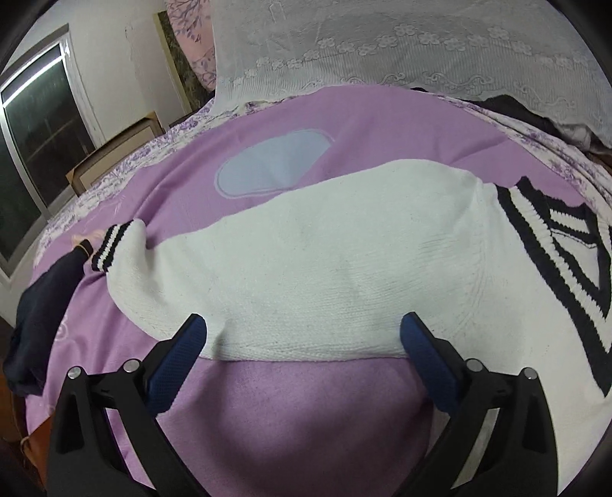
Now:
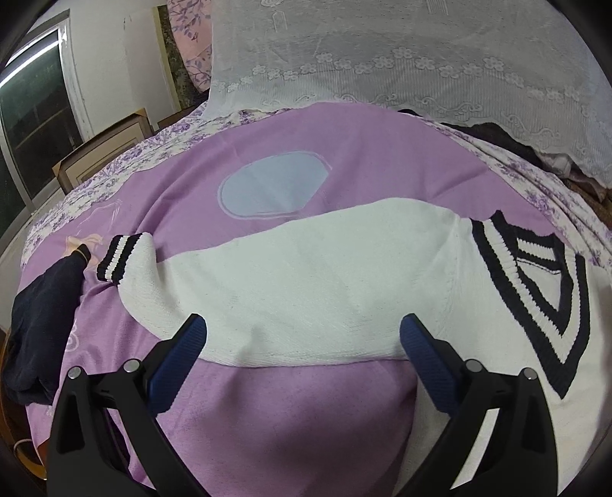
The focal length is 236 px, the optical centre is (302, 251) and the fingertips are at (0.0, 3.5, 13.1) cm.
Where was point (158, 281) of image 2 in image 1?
[144, 267]
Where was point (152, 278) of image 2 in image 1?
[137, 263]
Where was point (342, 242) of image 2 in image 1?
[341, 210]
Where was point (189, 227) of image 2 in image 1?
[183, 212]
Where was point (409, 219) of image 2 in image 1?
[422, 183]
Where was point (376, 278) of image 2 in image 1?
[383, 250]
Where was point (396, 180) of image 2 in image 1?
[406, 148]
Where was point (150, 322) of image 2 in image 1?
[129, 307]
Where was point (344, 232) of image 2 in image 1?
[344, 199]
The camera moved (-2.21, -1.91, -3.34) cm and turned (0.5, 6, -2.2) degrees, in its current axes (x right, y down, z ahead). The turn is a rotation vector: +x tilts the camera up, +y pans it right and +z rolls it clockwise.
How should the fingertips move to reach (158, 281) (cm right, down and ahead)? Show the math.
Same point in image 1: (144, 267)
Lens distortion: too large to triangulate
Depth ≈ 18.8 cm
Right of the camera ≈ -13.4 cm
Down from the camera ≈ 2.8 cm
From the fingertips = (right, down, depth) − fingertips = (-13.4, 2.8, 18.8) − (0.0, 3.5, 13.1) = (-13.4, -0.7, 5.7) cm
Between the fingers? no
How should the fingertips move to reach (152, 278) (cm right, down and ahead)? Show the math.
Same point in image 1: (137, 263)
Lens distortion: too large to triangulate
Depth ≈ 18.4 cm
Right of the camera ≈ -13.9 cm
Down from the camera ≈ 2.5 cm
From the fingertips = (right, down, depth) − fingertips = (-13.9, 2.5, 18.4) − (0.0, 3.5, 13.1) = (-13.9, -1.0, 5.3) cm
Between the fingers? no
